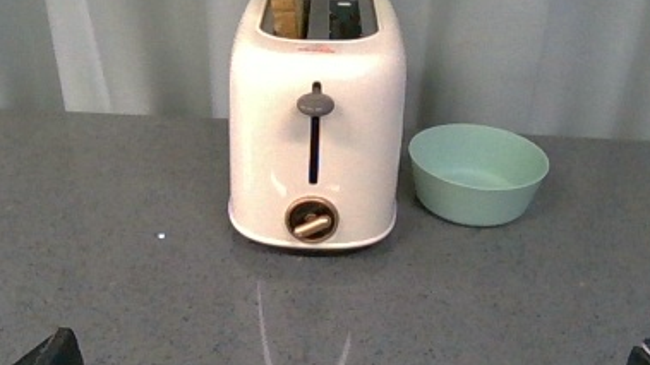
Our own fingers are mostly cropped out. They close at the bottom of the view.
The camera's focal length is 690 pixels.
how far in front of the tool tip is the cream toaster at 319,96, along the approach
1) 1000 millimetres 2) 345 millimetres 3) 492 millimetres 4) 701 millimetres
2) 345 millimetres
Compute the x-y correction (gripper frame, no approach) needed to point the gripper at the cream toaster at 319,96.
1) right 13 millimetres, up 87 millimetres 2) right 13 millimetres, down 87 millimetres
2) right 13 millimetres, down 87 millimetres
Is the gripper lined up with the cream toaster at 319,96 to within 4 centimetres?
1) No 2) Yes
1) No
